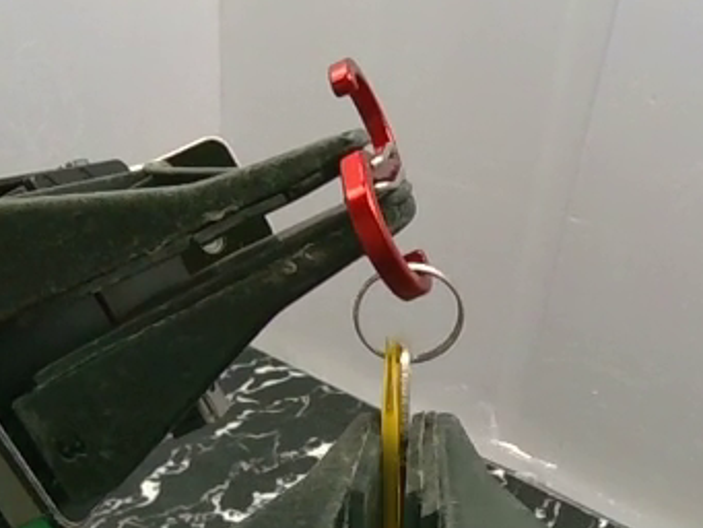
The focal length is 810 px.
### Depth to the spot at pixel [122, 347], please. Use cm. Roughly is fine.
Looks like 14cm.

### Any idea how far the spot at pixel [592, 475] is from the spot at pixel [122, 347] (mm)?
About 629mm, straight-line.

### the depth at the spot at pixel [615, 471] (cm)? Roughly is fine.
68cm.

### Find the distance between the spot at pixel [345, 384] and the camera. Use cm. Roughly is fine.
Roughly 85cm.

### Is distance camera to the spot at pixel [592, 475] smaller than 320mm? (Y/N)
N

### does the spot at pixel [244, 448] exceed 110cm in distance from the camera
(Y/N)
N

